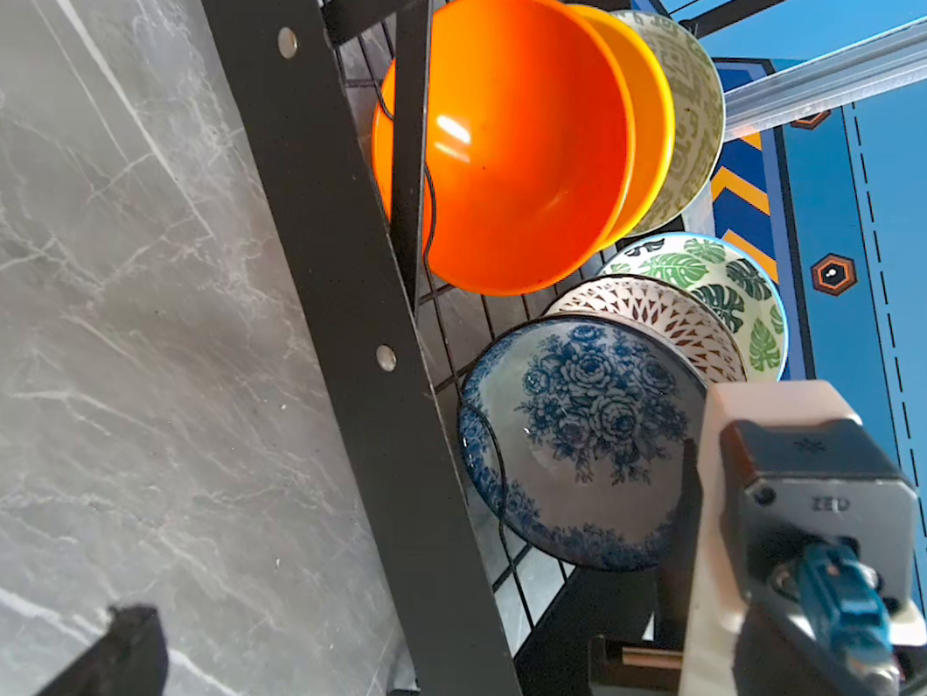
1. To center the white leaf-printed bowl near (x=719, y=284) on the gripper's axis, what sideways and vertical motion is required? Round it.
Right 17 centimetres, then down 7 centimetres
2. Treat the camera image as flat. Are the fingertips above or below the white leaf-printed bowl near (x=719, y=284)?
Below
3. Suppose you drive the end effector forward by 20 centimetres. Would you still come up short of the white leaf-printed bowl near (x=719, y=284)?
Yep
